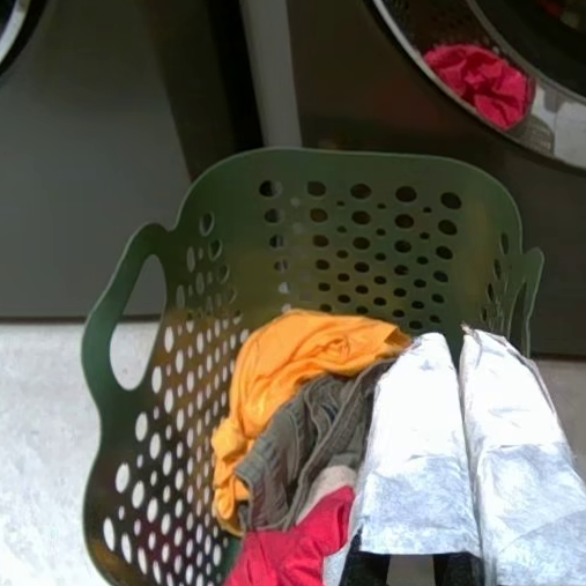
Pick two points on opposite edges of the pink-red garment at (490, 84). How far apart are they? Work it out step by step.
Real size ≈ 8.4 cm
Edges: (440, 45), (525, 112)
Size in the image = sqrt((525 - 440)^2 + (112 - 45)^2) = 108 px
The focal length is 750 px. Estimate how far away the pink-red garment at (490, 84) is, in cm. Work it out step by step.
Distance = focal length * real size / size in the image = 750 * 8.4 / 108 = 58.3 cm
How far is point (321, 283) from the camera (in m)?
0.75
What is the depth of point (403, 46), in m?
0.55
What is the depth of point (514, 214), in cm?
59.1
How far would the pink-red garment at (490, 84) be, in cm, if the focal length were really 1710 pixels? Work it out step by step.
Distance = focal length * real size / size in the image = 1710 * 8.4 / 108 = 133.0 cm
